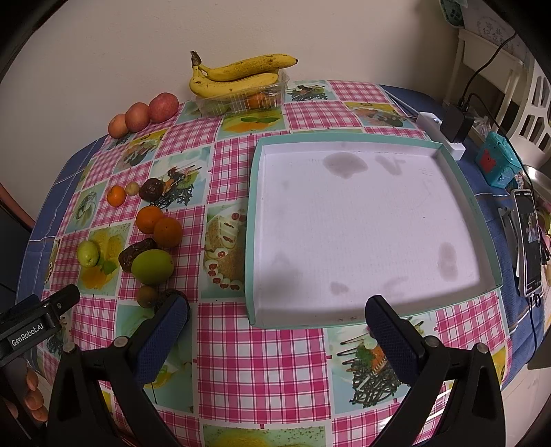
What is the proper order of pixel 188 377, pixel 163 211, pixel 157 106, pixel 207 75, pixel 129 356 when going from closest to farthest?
1. pixel 129 356
2. pixel 188 377
3. pixel 163 211
4. pixel 207 75
5. pixel 157 106

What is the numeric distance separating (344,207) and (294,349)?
161 mm

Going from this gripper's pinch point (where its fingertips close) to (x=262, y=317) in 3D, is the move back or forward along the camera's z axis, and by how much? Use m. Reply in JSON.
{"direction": "forward", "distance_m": 0.059}

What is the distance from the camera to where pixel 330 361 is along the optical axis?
0.163 m

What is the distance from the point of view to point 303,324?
0.598 ft

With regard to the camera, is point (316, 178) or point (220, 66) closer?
point (316, 178)

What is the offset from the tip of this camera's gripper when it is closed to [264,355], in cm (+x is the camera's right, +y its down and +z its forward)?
(-1.0, 7.3, 4.3)

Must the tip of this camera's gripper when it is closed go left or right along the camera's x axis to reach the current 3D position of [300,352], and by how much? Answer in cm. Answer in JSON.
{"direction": "right", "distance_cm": 2.3}

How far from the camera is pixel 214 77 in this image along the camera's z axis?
12.57 inches

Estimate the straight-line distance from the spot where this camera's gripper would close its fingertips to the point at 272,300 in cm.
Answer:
7.1

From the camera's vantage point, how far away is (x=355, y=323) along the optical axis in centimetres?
17.4

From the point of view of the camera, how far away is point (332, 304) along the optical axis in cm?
18.7

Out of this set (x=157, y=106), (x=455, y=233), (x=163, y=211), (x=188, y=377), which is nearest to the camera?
(x=188, y=377)

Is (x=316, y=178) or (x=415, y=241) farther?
(x=316, y=178)

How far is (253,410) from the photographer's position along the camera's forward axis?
5.65 inches

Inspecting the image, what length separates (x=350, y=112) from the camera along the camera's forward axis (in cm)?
32.7

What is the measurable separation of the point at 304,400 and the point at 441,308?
0.545 ft

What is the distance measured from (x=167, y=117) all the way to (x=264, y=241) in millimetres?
426

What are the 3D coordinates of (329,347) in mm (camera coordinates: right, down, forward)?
(50, 101, 170)

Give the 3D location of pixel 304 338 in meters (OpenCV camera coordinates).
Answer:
(0.028, 0.094, 0.176)

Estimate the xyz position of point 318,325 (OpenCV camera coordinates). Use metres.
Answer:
(0.041, 0.082, 0.179)

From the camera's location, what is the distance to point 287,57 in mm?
300

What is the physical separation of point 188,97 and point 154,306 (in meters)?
0.520

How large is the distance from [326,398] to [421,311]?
12.3 centimetres

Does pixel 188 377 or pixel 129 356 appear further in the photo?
pixel 188 377

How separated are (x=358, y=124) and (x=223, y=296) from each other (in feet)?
1.082

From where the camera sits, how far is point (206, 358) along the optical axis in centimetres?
17.4
